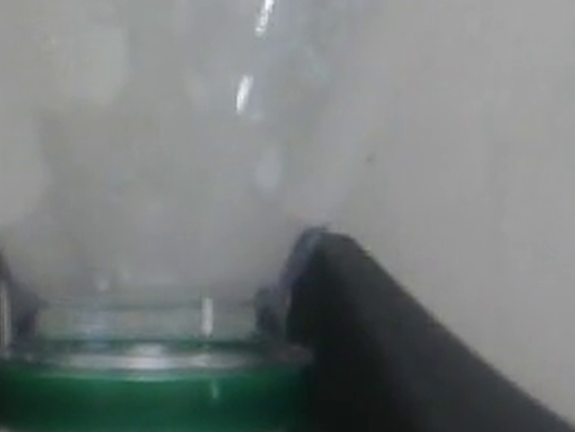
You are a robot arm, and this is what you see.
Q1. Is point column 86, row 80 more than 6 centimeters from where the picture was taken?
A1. Yes.

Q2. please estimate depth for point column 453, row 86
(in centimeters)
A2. Around 14.9 centimeters.

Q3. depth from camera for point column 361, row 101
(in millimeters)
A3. Around 148 millimeters.

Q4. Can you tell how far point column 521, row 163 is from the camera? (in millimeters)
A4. Around 149 millimeters.

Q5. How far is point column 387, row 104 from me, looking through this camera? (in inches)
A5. Around 5.8 inches.

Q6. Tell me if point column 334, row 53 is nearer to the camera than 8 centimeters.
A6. No.

